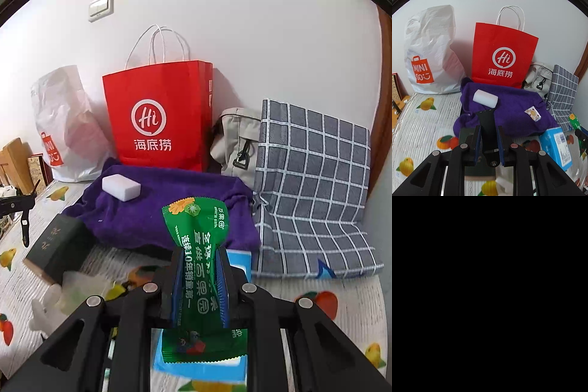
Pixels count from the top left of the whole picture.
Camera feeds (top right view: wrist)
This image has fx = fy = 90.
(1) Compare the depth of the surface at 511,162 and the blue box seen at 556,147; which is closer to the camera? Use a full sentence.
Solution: Of the surface at 511,162 and the blue box seen at 556,147, nearest the camera position is the surface at 511,162.
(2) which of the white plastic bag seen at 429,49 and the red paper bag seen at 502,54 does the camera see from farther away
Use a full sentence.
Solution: Of the white plastic bag seen at 429,49 and the red paper bag seen at 502,54, the one with the larger depth is the red paper bag.
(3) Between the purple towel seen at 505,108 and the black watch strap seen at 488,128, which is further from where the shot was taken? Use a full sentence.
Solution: Between the black watch strap seen at 488,128 and the purple towel seen at 505,108, the one lying at greater depth is the purple towel.
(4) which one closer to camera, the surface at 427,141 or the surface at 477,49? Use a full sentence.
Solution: In the comparison between the surface at 427,141 and the surface at 477,49, the closer to the camera is the surface at 427,141.
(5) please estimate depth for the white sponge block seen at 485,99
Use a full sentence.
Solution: In this image, the depth of the white sponge block seen at 485,99 is roughly 31.1 cm.
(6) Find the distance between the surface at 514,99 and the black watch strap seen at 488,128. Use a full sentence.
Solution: The black watch strap seen at 488,128 lies at a distance from the surface at 514,99 of about 29.6 cm.
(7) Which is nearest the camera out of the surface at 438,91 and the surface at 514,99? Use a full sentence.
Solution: Looking at the surface at 438,91 and the surface at 514,99, what sits nearer the lens is the surface at 438,91.
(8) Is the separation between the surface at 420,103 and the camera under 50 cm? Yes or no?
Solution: yes
